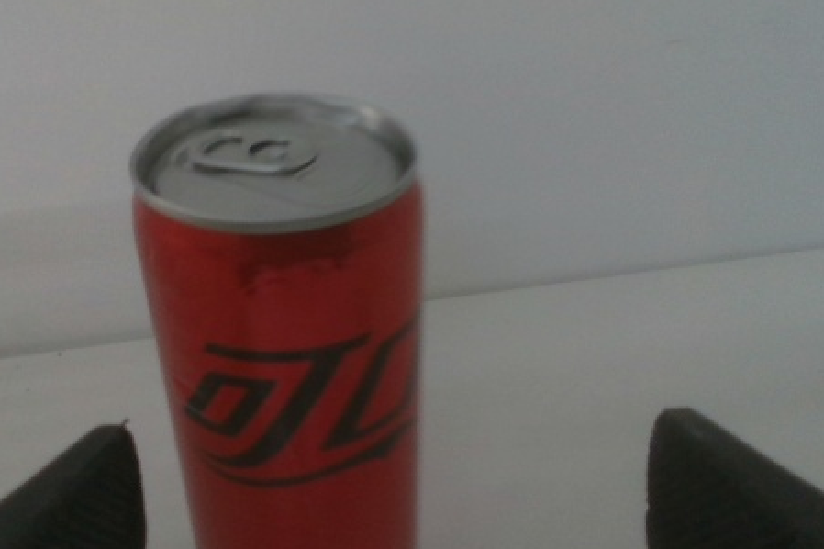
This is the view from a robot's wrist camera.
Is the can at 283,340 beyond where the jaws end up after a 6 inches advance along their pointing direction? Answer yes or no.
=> no
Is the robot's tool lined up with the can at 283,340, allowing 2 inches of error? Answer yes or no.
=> yes
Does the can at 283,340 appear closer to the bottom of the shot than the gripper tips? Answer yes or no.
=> no
